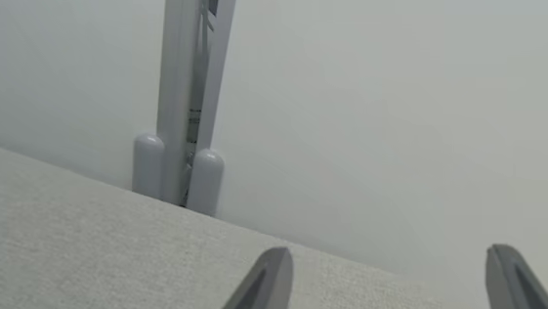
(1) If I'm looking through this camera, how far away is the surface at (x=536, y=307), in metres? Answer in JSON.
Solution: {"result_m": 0.077}
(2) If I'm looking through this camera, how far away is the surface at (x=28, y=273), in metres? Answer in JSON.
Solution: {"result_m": 0.347}
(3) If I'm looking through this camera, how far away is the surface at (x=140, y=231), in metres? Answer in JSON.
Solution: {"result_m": 0.405}
